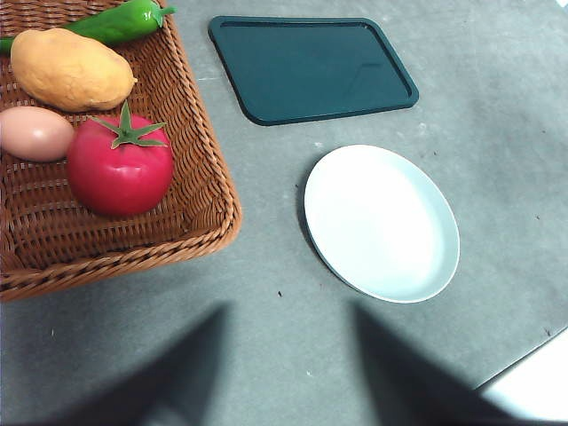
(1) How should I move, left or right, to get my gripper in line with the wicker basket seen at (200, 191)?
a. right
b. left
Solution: b
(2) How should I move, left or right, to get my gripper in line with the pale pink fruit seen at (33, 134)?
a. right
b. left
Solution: b
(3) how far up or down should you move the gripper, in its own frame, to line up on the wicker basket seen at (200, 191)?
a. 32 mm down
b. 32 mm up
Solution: a
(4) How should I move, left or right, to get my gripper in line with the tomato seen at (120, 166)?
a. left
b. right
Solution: a
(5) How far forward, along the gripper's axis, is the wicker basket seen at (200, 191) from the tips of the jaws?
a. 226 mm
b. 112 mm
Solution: a
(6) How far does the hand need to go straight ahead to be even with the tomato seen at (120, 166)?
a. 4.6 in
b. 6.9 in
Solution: b
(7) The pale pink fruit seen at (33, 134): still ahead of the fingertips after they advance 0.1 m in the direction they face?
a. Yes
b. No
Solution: a
